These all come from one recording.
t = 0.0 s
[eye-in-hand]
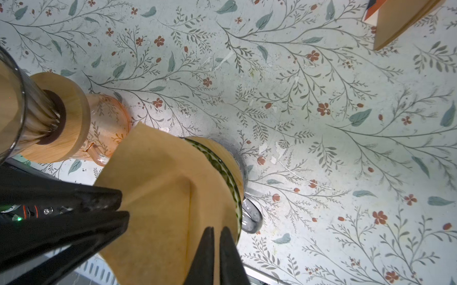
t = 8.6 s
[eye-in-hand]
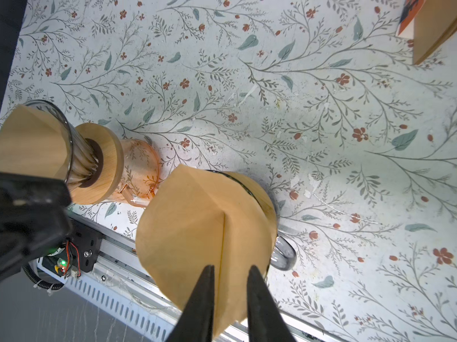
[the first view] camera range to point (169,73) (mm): 276
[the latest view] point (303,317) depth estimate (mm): 265
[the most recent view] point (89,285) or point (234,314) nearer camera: point (234,314)
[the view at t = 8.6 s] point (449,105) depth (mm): 229
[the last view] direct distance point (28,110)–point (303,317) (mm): 398
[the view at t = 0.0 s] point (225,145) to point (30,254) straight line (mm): 226
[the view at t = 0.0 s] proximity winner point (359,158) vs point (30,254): point (30,254)
